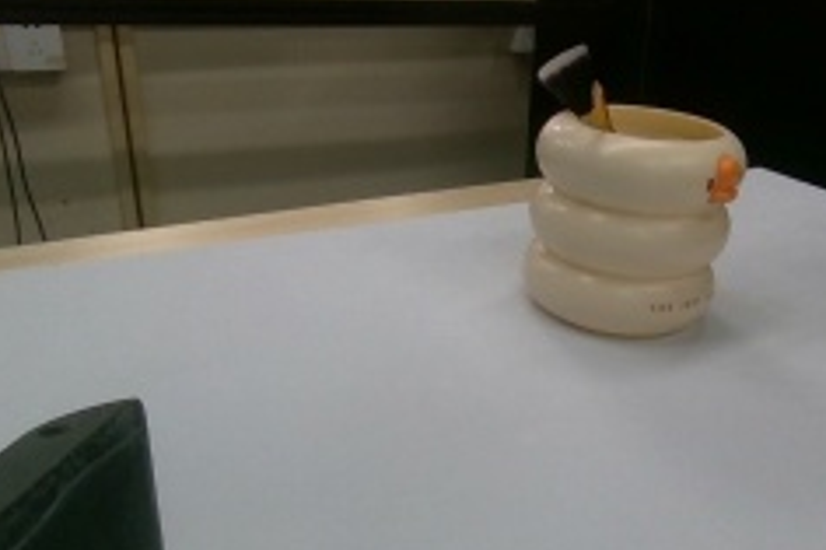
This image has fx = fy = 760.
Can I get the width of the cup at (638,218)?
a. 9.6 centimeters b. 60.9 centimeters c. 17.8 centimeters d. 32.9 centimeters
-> a
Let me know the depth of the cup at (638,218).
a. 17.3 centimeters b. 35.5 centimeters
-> b
